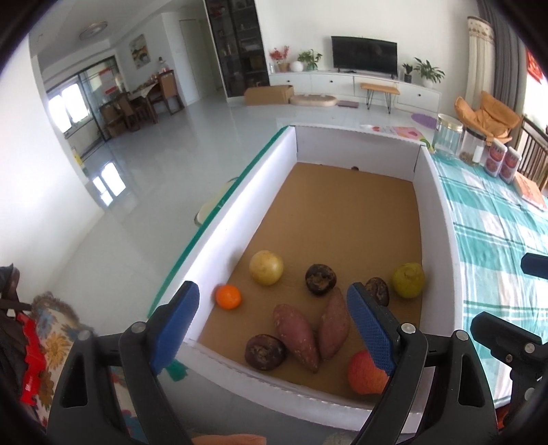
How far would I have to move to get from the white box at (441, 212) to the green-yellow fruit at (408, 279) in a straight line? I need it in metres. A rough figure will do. Roughly 0.11 m.
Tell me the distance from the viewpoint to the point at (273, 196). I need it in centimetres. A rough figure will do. Roughly 40 cm.
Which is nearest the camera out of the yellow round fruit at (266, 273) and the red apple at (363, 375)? The red apple.
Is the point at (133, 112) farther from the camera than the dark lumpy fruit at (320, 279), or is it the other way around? The point at (133, 112).
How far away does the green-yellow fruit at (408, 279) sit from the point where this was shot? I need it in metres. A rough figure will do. Roughly 0.22 m.
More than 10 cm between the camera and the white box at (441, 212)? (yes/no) Yes.
